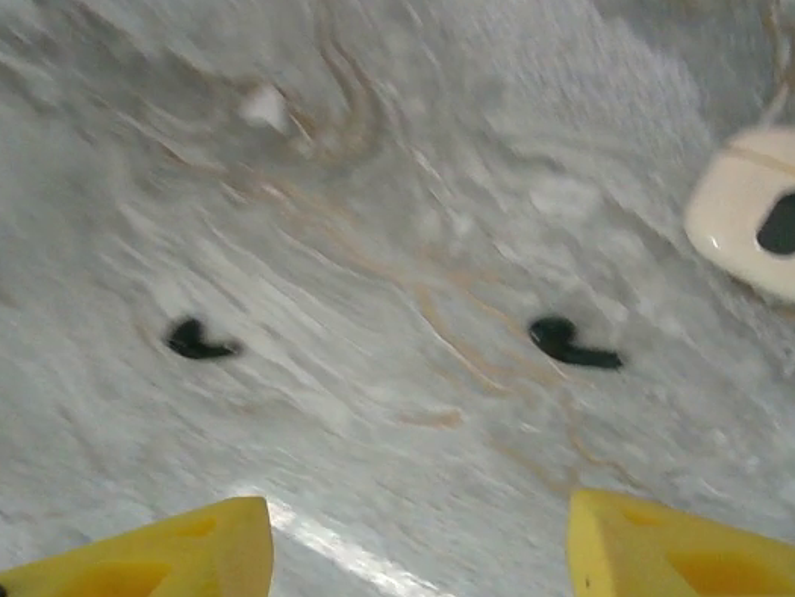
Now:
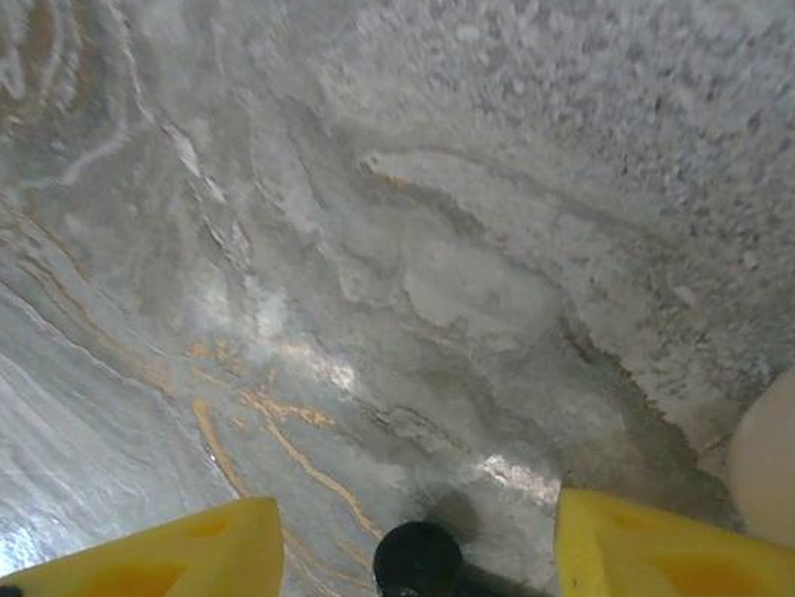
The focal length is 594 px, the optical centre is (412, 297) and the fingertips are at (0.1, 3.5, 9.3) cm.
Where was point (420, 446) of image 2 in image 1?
[543, 277]
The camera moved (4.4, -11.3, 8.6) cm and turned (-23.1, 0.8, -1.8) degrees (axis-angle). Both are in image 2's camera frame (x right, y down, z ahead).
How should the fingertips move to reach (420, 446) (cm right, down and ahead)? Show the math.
Match in image 1: (543, 277)
Lens distortion: small
Corrected for the turn = (543, 277) rotated by (23.1, -0.8, 1.8) degrees = (552, 25)
Shift in y = 25 - 446 = -421 px
Pixels from centre = 25 - 297 = -272 px
Depth = (focal length · move down - pixels from centre · move ahead) / shift = (594 · (-11.3) - (-272) · 8.6) / (-421) = (-6712.2 - (-2339.2)) / (-421) = -4373 / (-421) = 10.4 cm
Right of the camera = (x - centre x) · depth / focal length = (420 - 412) · 10.4 / 594 = 0.1 cm
Down from the camera = (y - centre y) · depth / focal length = (446 - 297) · 10.4 / 594 = 2.6 cm
From the fingertips = (right, down, depth) - fingertips = (0.1, 2.6, 10.4) - (0.1, 3.5, 9.3) = (0.0, -0.9, 1.1) cm
Is that point where the fingertips would close? maybe
